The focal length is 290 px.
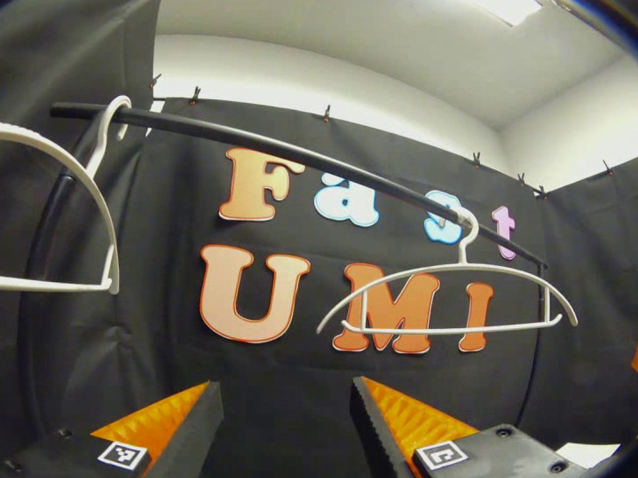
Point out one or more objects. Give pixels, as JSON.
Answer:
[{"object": "black rail", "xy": [288, 148]}]

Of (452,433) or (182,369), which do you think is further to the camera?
(182,369)

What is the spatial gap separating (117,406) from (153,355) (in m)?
0.218

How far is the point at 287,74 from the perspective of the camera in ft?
4.435

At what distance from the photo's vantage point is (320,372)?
71.8cm

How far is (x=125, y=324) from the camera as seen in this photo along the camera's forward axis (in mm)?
640

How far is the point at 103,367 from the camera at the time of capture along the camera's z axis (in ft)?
1.649

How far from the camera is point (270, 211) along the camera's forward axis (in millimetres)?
878

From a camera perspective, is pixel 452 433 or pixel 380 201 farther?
pixel 380 201

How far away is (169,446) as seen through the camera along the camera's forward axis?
0.065m

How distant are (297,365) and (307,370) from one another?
0.104ft

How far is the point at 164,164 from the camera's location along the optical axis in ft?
2.806

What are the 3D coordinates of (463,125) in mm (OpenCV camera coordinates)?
(1159, -1017, 1864)

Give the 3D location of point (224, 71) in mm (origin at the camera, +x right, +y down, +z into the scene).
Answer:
(-452, -999, 1171)

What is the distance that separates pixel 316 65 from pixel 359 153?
1019 millimetres

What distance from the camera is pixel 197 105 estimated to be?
95.0 centimetres

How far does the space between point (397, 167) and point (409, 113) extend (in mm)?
927

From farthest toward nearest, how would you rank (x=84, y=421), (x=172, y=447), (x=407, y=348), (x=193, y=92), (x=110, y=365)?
1. (x=193, y=92)
2. (x=407, y=348)
3. (x=110, y=365)
4. (x=84, y=421)
5. (x=172, y=447)
